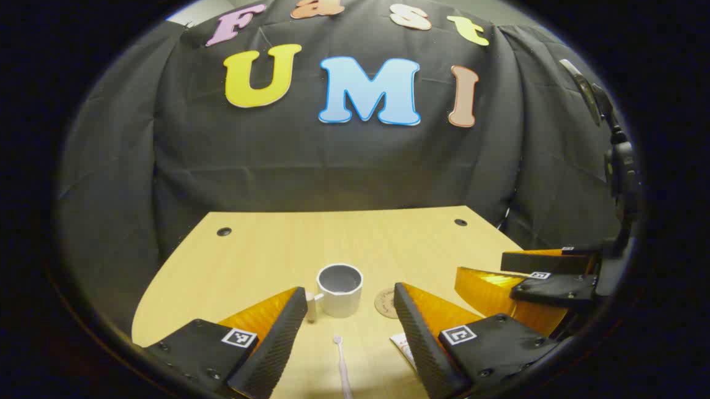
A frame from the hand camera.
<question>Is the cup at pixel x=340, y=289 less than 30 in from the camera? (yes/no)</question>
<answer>yes</answer>
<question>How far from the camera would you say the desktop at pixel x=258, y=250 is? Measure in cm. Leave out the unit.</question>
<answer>47.2</answer>
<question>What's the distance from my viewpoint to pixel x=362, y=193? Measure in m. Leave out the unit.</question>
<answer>0.757</answer>
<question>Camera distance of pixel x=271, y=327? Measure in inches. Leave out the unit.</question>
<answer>3.0</answer>
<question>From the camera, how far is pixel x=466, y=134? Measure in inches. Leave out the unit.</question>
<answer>26.7</answer>
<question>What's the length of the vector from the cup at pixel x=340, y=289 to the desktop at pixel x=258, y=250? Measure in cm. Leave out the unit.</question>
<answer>27.3</answer>
